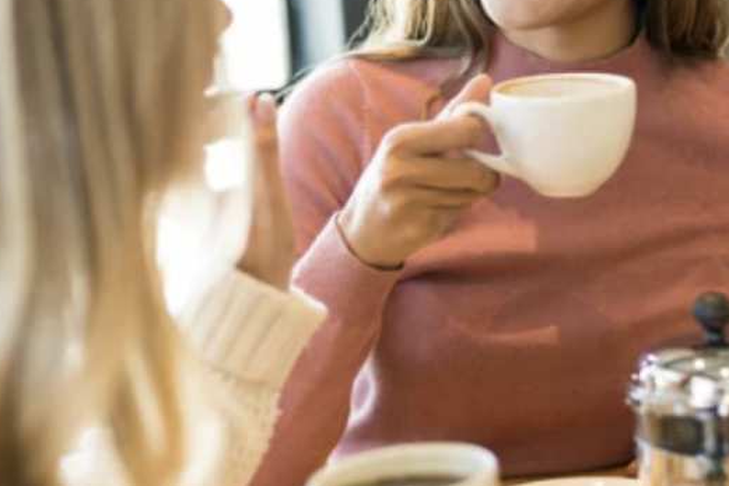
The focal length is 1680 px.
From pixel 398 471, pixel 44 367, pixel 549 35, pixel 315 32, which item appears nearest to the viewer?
pixel 44 367

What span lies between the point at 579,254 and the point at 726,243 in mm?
171

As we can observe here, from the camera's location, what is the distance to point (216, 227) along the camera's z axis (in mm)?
1298

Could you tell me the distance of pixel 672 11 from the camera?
5.93 feet

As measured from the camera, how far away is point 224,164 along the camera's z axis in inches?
73.5

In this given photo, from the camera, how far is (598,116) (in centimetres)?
130

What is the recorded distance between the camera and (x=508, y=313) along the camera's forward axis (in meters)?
1.67

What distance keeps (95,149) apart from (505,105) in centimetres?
57

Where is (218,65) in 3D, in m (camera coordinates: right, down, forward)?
(-0.09, -0.11, 1.04)

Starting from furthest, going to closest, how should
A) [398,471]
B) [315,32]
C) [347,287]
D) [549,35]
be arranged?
[315,32] → [549,35] → [347,287] → [398,471]

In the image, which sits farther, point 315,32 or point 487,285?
point 315,32

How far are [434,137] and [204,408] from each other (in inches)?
12.0

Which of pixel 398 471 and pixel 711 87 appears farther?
pixel 711 87

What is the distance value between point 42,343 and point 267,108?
61 centimetres

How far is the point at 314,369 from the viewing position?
153cm

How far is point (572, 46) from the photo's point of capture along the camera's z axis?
5.84 feet

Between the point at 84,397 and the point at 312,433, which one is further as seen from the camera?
the point at 312,433

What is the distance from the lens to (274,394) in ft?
4.19

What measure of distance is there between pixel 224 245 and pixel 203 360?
0.09 meters

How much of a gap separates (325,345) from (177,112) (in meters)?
0.69

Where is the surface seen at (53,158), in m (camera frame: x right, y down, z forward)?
(-0.15, -0.04, 0.79)

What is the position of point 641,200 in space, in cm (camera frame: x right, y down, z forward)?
(28, -4, 172)

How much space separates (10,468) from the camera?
789 mm
